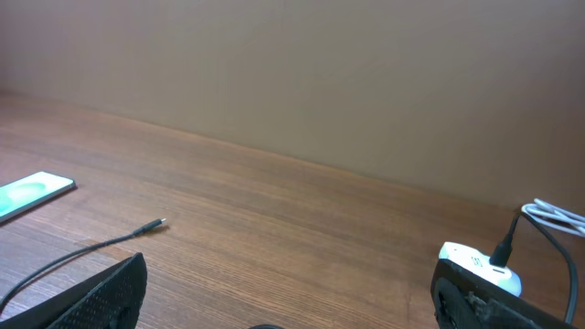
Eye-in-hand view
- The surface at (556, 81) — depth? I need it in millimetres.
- About 481 mm from the camera.
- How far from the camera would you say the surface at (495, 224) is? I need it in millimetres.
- About 513 mm.
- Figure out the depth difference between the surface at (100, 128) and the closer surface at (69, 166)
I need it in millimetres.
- Approximately 162 mm.
